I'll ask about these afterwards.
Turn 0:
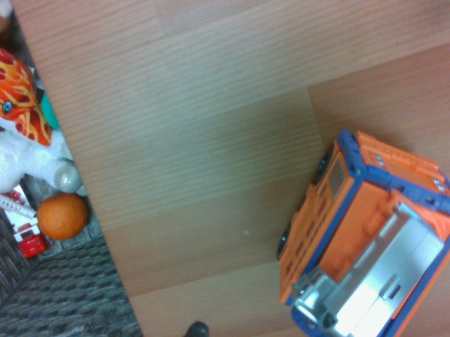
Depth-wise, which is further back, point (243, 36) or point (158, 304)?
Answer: point (158, 304)
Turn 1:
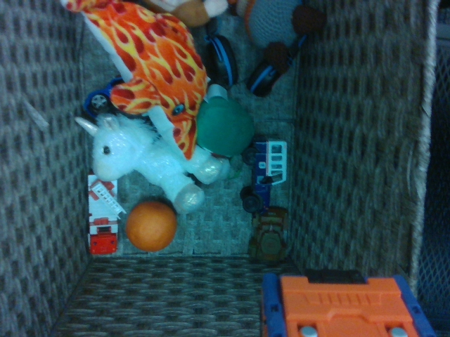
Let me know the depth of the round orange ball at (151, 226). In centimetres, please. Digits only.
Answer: 59.1
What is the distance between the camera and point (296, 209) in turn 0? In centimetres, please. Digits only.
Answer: 20.1
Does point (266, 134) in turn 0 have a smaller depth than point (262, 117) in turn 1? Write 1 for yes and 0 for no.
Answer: 1
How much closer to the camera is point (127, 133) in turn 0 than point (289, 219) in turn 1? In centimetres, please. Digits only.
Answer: 46.3
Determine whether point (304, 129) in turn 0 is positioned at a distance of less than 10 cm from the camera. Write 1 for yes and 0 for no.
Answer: 0
